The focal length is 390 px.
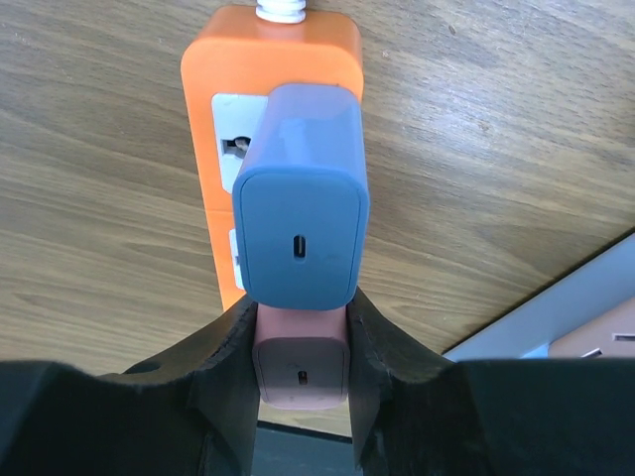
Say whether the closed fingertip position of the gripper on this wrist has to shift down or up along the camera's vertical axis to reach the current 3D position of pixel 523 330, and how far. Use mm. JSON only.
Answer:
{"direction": "down", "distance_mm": 26}

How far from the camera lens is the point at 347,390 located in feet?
0.412

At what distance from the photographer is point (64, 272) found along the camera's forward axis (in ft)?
0.684

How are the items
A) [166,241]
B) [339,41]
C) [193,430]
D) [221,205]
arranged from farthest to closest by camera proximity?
[166,241]
[221,205]
[339,41]
[193,430]

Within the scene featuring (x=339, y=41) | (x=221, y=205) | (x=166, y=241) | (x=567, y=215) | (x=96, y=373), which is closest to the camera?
(x=339, y=41)

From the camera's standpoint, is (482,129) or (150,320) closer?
(482,129)

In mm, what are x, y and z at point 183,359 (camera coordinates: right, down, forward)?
(-28, 24, 79)

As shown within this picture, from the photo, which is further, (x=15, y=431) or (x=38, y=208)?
(x=38, y=208)

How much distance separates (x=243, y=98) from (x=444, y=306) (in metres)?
0.158

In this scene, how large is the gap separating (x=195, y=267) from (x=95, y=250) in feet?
0.165

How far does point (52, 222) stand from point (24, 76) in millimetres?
72

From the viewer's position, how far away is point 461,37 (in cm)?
12.1

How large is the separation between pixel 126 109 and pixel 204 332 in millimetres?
94

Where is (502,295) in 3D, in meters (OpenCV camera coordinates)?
(0.096, 0.028, 0.205)

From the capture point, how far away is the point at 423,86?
0.433 ft

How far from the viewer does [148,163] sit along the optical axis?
0.519 ft

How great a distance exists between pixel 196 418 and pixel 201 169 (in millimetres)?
80

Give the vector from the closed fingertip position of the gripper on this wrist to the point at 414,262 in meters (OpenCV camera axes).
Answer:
(0.051, -0.009, 0.042)

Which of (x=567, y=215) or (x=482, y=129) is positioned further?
(x=567, y=215)

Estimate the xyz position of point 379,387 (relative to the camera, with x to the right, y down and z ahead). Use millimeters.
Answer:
(10, 25, 66)

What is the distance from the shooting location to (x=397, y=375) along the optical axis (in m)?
0.063

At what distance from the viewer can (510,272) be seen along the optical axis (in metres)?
0.192

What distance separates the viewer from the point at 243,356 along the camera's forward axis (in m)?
0.103

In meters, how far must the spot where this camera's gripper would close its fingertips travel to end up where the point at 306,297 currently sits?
0.050

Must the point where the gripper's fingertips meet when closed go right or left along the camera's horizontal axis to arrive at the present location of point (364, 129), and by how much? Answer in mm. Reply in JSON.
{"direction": "right", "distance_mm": 22}

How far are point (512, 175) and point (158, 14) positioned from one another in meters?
0.138

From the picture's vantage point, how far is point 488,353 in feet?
0.693
